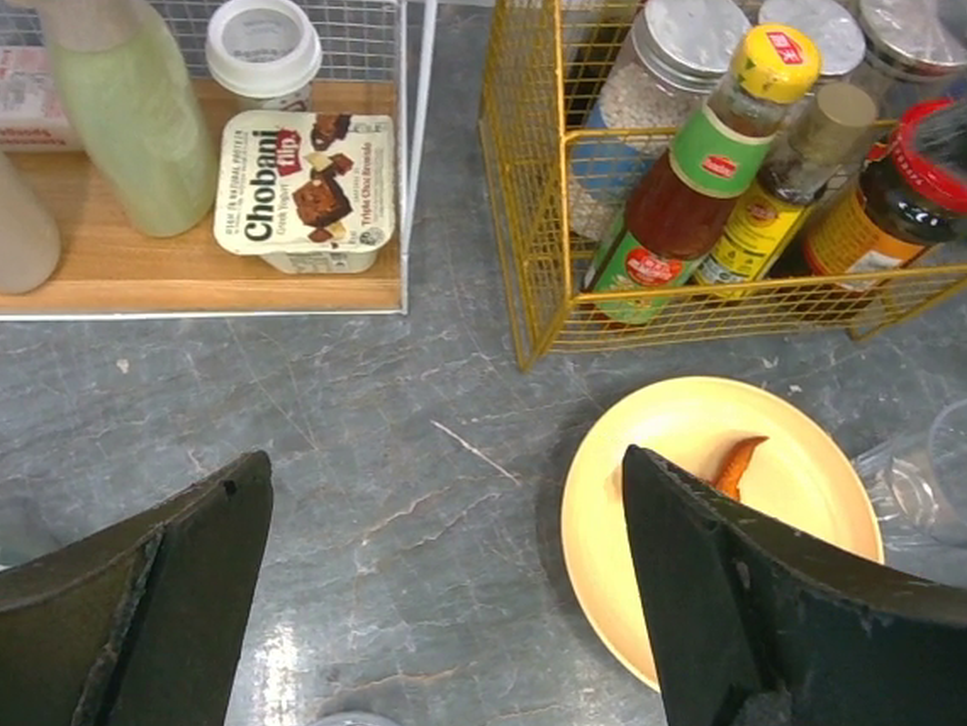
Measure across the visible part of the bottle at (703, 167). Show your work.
True size ≈ 3.9 cm
Edges: (670, 146), (742, 192)
Size in pixels = √((742 - 670)² + (192 - 146)²) = 85 px
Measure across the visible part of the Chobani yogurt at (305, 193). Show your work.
True size ≈ 10.6 cm
Edges: (302, 272), (309, 113)
Size in pixels = √((309 - 302)² + (272 - 113)²) = 159 px
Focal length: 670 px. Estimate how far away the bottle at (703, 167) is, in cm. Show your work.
Depth = focal length · true size / size in pixels = 670 · 3.9 / 85 = 30.7 cm
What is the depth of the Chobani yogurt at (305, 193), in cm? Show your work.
Depth = focal length · true size / size in pixels = 670 · 10.6 / 159 = 44.7 cm
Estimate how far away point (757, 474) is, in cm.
43.2
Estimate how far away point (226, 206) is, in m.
0.406
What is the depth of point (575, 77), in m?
0.438
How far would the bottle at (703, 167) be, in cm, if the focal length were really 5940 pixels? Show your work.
Depth = focal length · true size / size in pixels = 5940 · 3.9 / 85 = 272.5 cm
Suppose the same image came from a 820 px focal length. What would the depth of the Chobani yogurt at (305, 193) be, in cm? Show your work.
Depth = focal length · true size / size in pixels = 820 · 10.6 / 159 = 54.7 cm
